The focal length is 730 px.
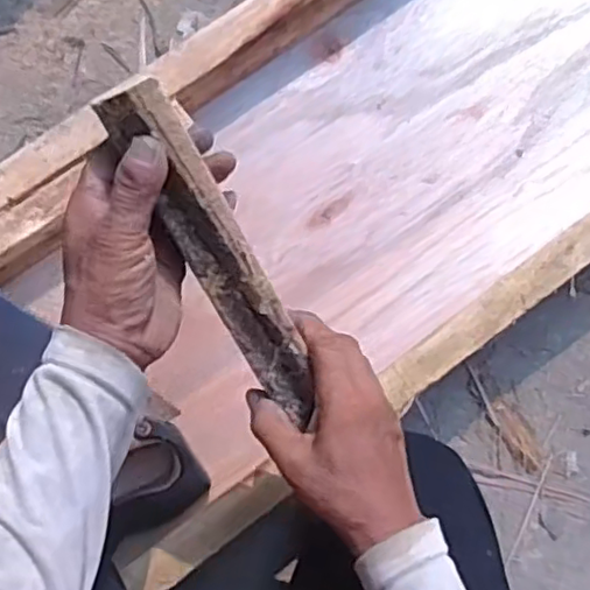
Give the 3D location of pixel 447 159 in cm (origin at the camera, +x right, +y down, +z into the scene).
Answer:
(15.3, -13.6, 73.8)

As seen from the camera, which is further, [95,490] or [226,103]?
[226,103]

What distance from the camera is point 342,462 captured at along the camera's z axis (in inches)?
17.61

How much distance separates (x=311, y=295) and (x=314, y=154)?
0.147m

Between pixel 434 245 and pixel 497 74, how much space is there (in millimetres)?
197

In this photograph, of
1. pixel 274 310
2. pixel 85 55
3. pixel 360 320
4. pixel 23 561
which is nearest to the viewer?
pixel 23 561

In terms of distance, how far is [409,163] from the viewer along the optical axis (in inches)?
29.19

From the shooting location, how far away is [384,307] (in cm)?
70.8

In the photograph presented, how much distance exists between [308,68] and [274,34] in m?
0.055

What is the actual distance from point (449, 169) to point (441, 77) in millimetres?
102

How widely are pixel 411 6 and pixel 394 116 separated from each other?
0.414ft

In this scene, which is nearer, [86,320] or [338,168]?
[86,320]

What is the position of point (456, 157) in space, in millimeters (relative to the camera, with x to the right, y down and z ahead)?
(162, -138, 738)

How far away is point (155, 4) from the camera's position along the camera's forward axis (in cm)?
83.2

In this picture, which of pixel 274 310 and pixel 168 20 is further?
pixel 168 20

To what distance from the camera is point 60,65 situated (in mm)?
817

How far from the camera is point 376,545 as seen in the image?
0.445 metres

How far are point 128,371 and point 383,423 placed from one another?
16.4 cm

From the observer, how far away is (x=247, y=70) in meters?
0.753

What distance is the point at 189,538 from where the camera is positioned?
615 millimetres

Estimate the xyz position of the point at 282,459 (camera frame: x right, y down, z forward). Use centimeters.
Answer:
(-0.8, 10.4, 46.2)

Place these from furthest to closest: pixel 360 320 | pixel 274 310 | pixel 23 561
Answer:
pixel 360 320 → pixel 274 310 → pixel 23 561

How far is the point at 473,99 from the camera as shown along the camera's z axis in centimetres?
75.1
